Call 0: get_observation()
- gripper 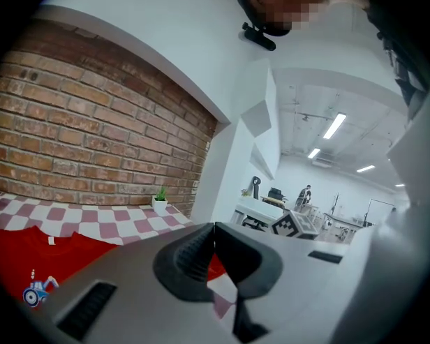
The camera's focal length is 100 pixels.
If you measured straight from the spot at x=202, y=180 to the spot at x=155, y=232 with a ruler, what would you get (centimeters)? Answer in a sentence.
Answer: Measured in 3D, the distance from the spot at x=202, y=180 to the spot at x=155, y=232 is 51.9 centimetres.
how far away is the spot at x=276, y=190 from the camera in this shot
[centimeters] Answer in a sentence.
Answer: The scene depth at the spot at x=276, y=190 is 351.9 centimetres.
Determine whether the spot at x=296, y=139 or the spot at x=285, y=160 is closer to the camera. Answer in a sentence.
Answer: Of the spot at x=296, y=139 and the spot at x=285, y=160, the camera is closer to the spot at x=296, y=139.
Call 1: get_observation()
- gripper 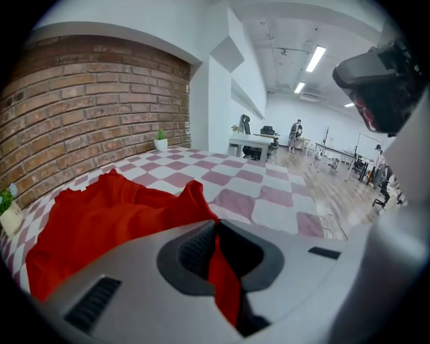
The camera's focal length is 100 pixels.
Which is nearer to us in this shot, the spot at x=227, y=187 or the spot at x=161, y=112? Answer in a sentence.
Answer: Of the spot at x=227, y=187 and the spot at x=161, y=112, the one in front from the camera's view is the spot at x=227, y=187.
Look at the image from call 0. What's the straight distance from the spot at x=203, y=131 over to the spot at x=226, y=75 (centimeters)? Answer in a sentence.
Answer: The direct distance between the spot at x=203, y=131 and the spot at x=226, y=75 works out to 42.4 centimetres.
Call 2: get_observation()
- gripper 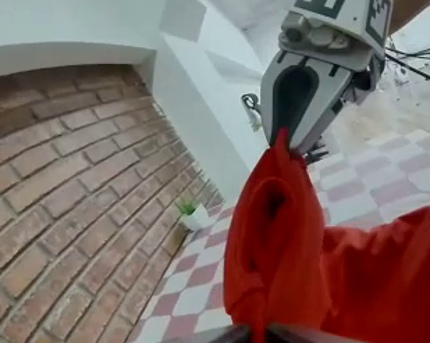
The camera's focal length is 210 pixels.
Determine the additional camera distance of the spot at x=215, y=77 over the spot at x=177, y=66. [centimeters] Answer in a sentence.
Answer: Behind the spot at x=177, y=66, at a greater camera distance, sits the spot at x=215, y=77, by 26.6 centimetres.
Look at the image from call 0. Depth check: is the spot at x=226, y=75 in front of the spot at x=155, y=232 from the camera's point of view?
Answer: No
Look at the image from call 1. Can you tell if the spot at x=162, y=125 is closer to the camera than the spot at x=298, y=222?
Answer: No
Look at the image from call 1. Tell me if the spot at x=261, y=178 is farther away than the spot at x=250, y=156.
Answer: No
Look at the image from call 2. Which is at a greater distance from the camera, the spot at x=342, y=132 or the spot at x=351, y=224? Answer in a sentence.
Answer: Between the spot at x=342, y=132 and the spot at x=351, y=224, the object deeper in the scene is the spot at x=342, y=132.
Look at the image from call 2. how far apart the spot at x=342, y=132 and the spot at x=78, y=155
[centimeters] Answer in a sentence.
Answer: The direct distance between the spot at x=342, y=132 and the spot at x=78, y=155 works out to 361.1 centimetres.
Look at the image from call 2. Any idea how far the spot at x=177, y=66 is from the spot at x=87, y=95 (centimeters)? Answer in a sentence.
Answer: The spot at x=177, y=66 and the spot at x=87, y=95 are 38.5 centimetres apart.
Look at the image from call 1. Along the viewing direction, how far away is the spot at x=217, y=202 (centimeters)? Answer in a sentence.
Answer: Along the camera's viewing axis, the spot at x=217, y=202 is 21.0 centimetres out.
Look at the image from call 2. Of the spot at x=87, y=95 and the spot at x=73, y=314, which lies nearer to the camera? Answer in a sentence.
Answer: For the spot at x=87, y=95 versus the spot at x=73, y=314, closer to the camera is the spot at x=73, y=314.
